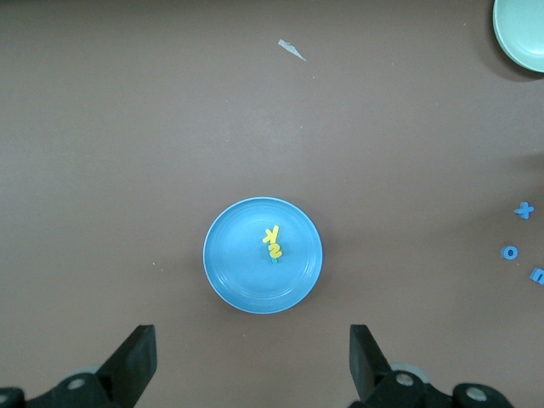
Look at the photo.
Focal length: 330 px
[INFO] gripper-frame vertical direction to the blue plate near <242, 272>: Down.
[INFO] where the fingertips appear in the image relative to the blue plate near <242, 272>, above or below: Below.
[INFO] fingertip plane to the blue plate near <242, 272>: 396 mm.
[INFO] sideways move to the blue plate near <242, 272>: Left 45 mm.
